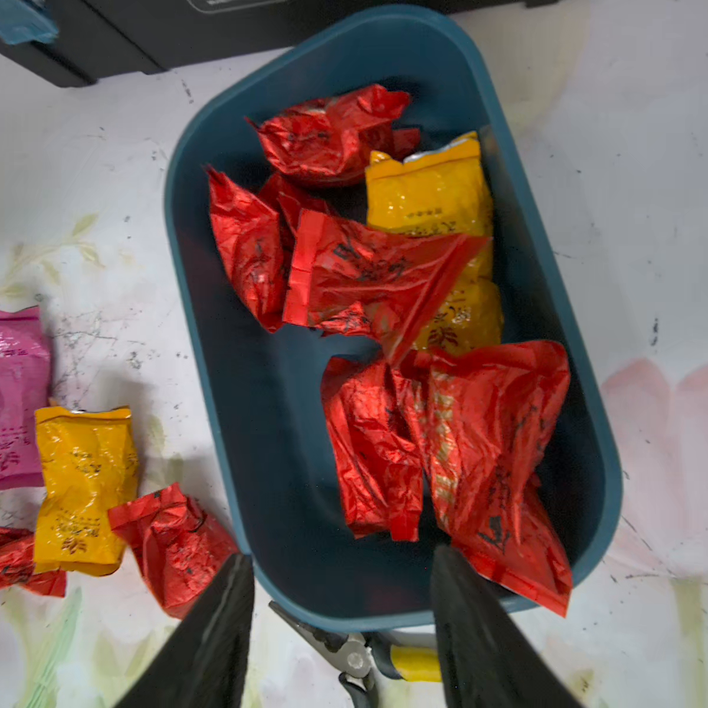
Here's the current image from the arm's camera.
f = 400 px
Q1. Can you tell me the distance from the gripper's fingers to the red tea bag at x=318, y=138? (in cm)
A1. around 18.5 cm

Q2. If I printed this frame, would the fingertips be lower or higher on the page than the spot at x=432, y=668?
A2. higher

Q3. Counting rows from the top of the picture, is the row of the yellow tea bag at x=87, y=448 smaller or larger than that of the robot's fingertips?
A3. smaller

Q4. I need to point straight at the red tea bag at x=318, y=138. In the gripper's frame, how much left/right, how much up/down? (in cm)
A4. 1.2 cm left, 8.6 cm up

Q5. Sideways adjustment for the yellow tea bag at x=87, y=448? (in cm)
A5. 16.6 cm left

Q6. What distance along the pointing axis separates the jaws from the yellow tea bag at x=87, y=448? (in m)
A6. around 0.140 m

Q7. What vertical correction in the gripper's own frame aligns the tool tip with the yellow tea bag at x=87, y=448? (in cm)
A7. 8.4 cm down

